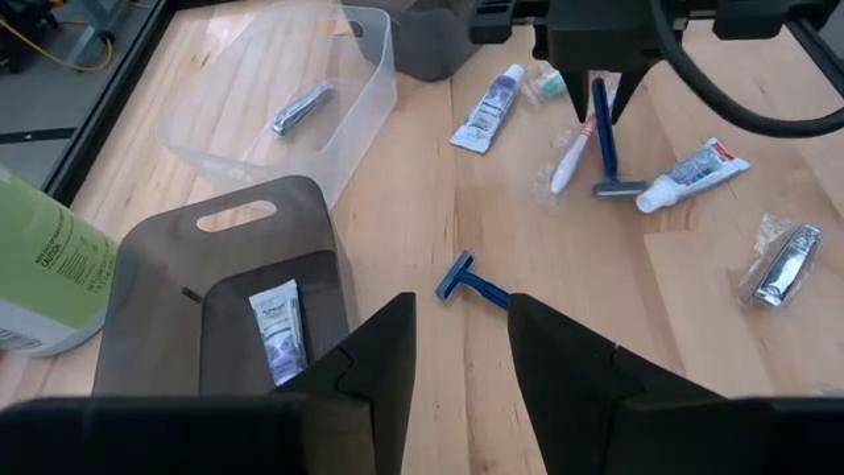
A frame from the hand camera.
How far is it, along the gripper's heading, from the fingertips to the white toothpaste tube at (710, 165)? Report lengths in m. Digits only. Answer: 0.237
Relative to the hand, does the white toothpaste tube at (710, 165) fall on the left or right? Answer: right
